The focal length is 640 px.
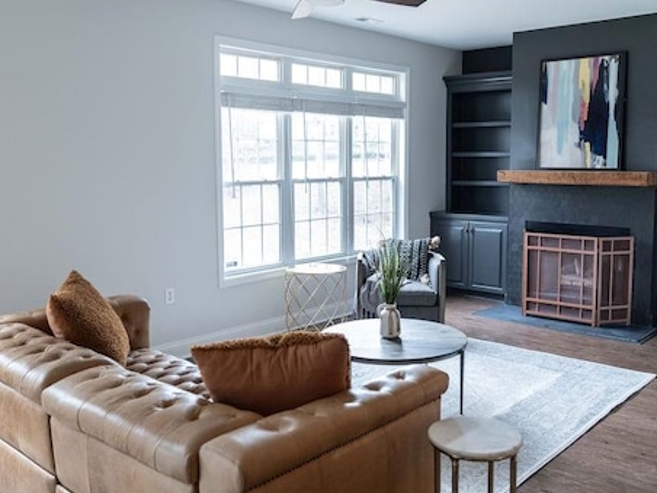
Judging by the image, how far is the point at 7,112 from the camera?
396 cm

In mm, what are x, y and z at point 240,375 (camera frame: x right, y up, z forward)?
(-275, -407, 2077)

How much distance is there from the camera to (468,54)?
7300mm

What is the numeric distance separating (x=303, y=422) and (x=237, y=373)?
30 cm

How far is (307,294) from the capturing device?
5766mm

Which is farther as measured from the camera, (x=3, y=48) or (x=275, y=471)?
(x=3, y=48)

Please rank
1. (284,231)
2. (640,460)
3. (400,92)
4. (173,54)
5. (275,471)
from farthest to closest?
1. (400,92)
2. (284,231)
3. (173,54)
4. (640,460)
5. (275,471)

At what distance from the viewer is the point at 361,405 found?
2.03 m

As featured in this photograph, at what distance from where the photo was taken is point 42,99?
4.10 metres

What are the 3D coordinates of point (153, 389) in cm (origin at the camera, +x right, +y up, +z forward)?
(-58, -48, 222)

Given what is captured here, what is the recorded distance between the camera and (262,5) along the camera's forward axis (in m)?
5.15

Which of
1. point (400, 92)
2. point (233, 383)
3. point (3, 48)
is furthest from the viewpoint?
point (400, 92)

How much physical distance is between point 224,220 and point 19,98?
1.74 meters

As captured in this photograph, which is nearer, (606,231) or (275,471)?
(275,471)

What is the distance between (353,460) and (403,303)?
3092 millimetres

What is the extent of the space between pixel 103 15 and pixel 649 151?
449 cm

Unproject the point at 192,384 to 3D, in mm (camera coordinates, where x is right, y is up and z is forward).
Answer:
(-609, -622, 2989)

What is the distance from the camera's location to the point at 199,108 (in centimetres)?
489

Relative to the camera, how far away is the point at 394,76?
6648mm

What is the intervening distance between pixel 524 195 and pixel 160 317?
3680 mm

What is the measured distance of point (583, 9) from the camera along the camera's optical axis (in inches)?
203

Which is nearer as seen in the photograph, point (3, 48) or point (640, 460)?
point (640, 460)

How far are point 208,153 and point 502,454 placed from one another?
358 cm
